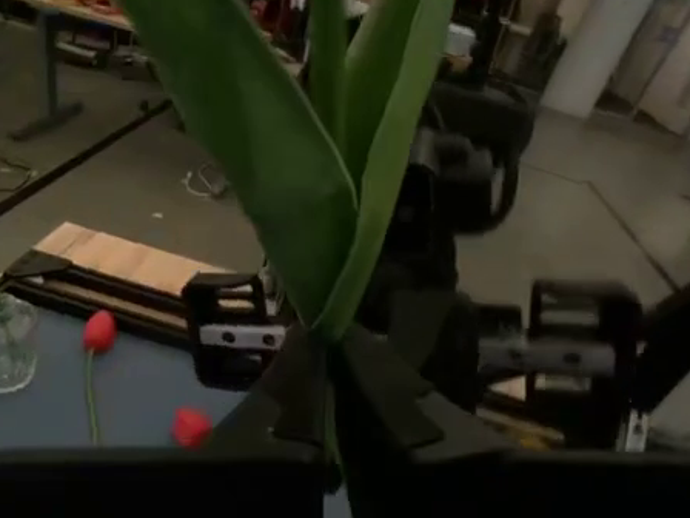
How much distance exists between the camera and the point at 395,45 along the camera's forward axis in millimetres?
106

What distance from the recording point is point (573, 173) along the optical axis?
4836mm

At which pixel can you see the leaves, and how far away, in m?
[336,299], 0.105 m

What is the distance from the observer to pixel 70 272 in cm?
61.9

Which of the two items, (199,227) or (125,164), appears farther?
(125,164)

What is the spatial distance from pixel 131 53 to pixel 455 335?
469.7cm

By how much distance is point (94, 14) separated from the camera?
2.335 m

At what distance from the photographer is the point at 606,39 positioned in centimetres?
502.6

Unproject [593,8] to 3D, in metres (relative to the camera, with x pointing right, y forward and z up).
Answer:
(2.296, 4.922, 2.331)

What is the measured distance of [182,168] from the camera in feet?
9.488

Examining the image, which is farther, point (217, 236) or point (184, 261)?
point (217, 236)

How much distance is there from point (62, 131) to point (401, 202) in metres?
3.270

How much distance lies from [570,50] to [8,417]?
18.847 feet

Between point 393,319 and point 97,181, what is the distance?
2704 mm

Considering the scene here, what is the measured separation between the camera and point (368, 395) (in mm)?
75

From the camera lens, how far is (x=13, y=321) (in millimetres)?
444

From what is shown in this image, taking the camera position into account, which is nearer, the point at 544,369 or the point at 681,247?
the point at 544,369

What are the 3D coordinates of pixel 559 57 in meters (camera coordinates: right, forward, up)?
(2.102, 5.187, 1.986)
